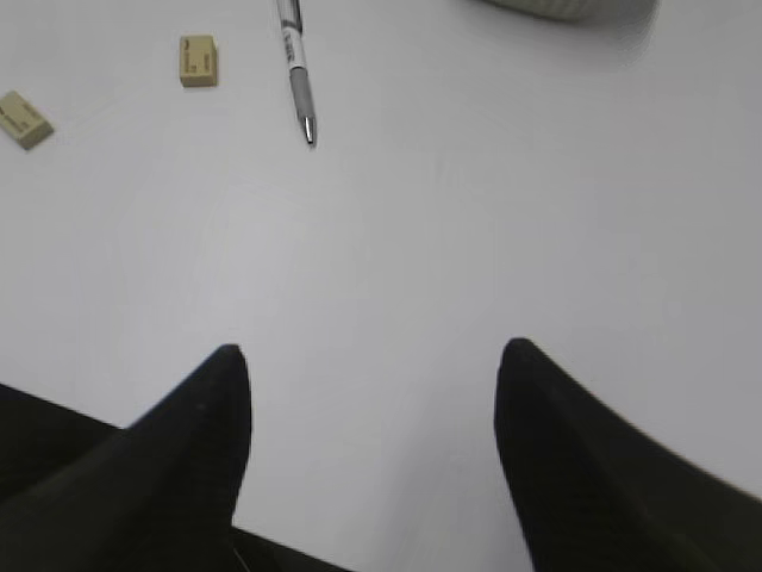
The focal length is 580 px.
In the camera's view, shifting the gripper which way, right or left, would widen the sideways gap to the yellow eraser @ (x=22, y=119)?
Right

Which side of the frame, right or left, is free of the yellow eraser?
Right

